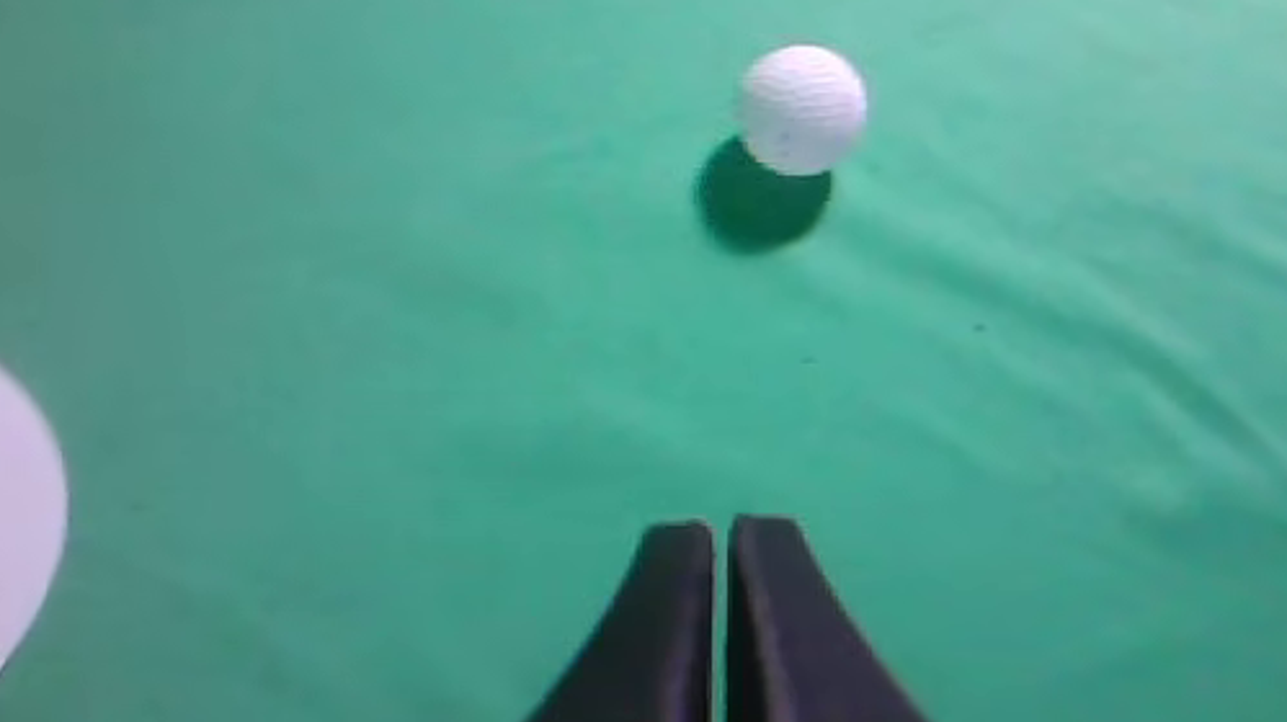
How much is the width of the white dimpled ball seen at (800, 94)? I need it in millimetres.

Somewhere near 37 millimetres.

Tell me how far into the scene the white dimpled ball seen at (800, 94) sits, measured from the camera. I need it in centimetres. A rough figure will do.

37 centimetres from the camera.

